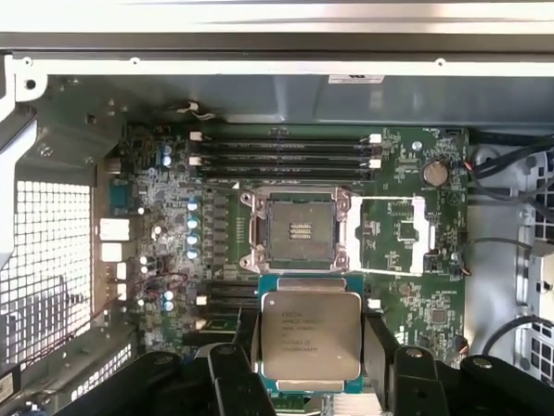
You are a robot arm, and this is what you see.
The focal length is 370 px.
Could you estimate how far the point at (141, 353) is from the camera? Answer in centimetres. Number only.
32.4
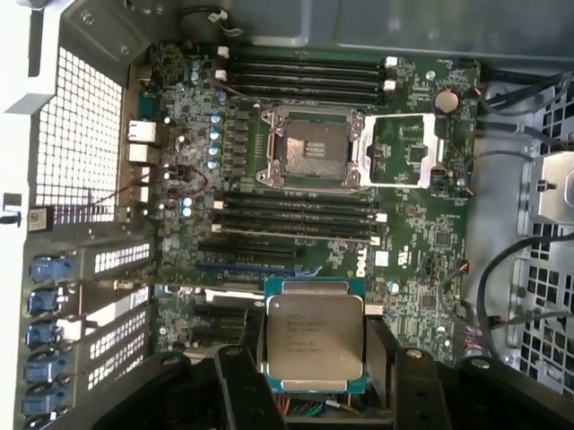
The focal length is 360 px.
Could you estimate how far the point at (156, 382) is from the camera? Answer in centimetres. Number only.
9.3
